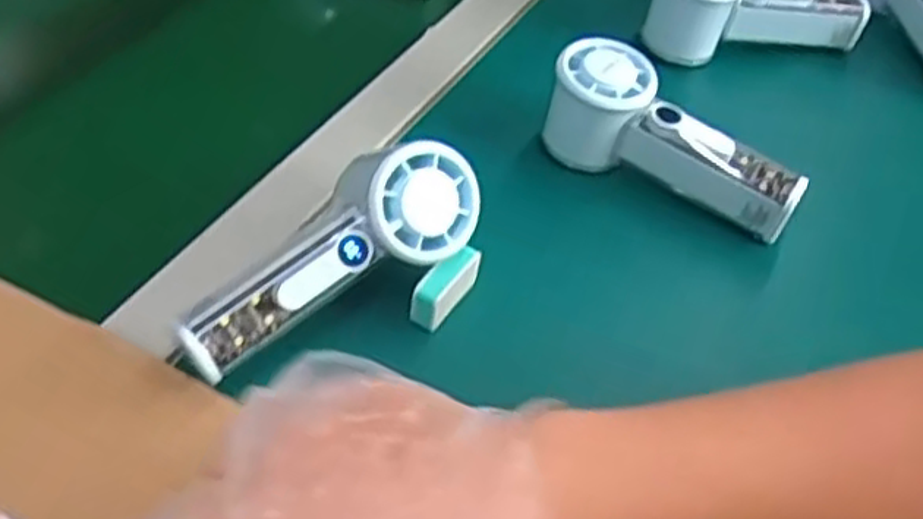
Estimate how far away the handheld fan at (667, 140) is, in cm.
53.7
